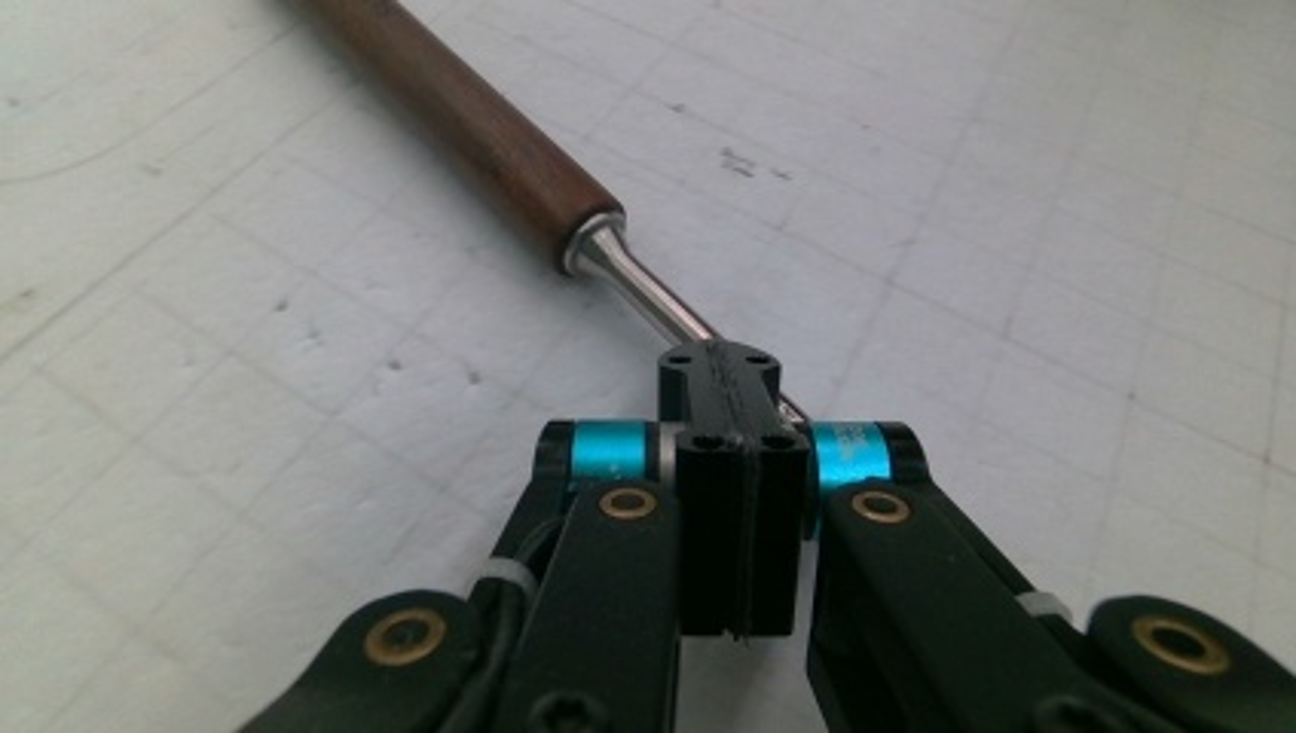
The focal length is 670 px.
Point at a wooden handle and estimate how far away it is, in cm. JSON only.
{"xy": [527, 175], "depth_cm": 12.1}
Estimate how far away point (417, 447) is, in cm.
10.8
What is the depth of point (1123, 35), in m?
0.175
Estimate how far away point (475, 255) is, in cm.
12.8
